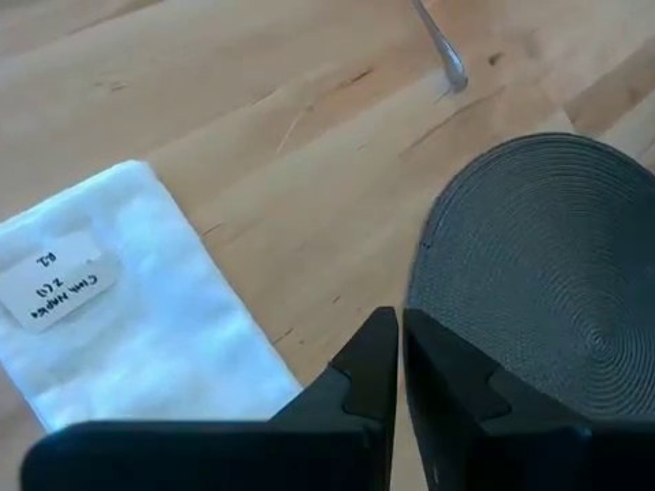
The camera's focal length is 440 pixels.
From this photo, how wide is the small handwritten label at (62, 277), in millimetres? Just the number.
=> 36
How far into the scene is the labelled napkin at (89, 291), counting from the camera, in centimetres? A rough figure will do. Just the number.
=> 26
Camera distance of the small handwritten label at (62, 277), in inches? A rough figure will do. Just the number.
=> 10
